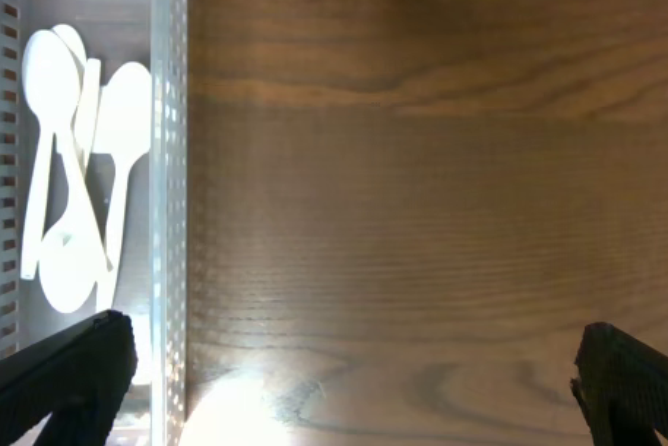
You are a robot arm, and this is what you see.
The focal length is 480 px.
The distance from the fingertips to the white spoon near [124, 116] is 27.7 cm.
